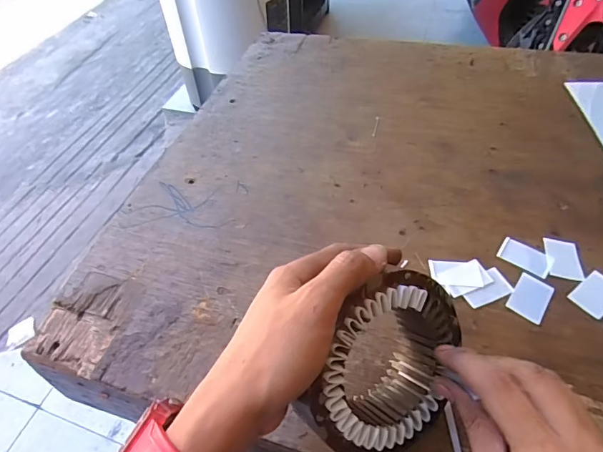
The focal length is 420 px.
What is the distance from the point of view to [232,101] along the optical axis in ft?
2.033

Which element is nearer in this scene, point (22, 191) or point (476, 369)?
point (476, 369)

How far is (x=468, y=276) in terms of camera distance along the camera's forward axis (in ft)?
1.306

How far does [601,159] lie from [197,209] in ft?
1.533

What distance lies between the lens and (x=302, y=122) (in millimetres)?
586

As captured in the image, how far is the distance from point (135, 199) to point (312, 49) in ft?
1.374

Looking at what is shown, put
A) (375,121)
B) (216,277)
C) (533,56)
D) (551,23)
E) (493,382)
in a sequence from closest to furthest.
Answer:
(493,382), (216,277), (375,121), (533,56), (551,23)

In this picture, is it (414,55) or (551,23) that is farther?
(551,23)

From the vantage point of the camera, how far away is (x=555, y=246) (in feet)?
1.374

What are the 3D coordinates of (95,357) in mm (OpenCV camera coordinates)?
(-182, 116, 362)

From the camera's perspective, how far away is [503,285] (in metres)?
0.392

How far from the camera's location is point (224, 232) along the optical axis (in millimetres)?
448

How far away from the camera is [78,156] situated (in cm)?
239.4

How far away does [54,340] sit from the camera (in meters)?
0.375

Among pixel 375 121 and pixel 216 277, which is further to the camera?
pixel 375 121

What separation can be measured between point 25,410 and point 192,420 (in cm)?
104.0

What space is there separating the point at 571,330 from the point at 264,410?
0.926 ft

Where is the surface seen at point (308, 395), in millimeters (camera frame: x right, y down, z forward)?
(4, 98, 244)

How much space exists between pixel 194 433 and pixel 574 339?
31.3cm

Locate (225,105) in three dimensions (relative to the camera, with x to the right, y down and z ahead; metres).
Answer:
(-0.112, -0.176, 0.612)

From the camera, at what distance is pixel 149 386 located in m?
0.340

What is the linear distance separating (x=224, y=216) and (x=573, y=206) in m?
0.367

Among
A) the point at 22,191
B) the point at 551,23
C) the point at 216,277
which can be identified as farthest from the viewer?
the point at 22,191
